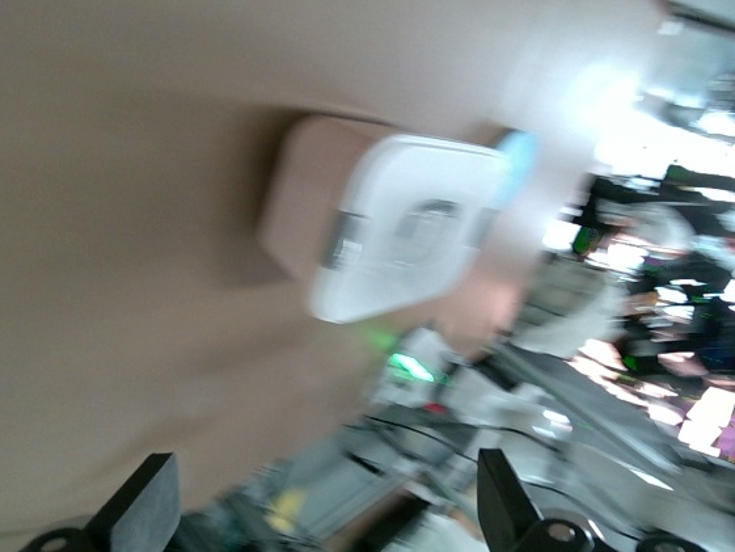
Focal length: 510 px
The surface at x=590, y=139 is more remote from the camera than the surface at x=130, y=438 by 76.0 cm.
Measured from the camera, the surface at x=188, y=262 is 60.4 cm away.
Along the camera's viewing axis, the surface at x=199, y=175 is 55.1 cm out.
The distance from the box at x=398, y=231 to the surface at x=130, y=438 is 46.8 cm.
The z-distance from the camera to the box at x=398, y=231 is 61.1 cm.
